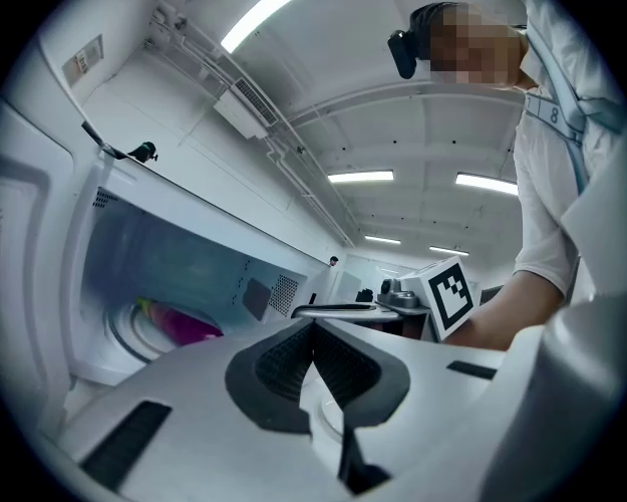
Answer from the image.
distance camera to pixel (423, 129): 160.6 cm
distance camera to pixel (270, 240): 18.9 cm
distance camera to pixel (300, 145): 276.4 cm
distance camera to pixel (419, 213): 382.0 cm
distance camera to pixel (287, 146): 248.8 cm
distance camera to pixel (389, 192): 355.9 cm
